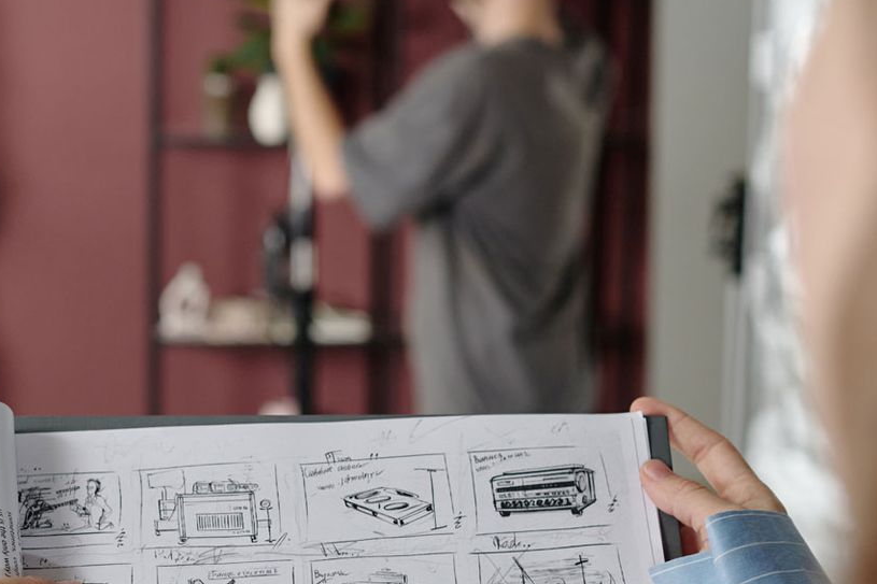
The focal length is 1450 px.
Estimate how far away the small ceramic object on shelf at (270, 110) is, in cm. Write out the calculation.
Edge pixels: (262, 75), (270, 147)
Actual size ≈ 17.5 cm
Size in the image = √((270 - 262)² + (147 - 75)²) = 72 px
Distance = focal length · actual size / size in the image = 1450 · 17.5 / 72 = 352.4 cm
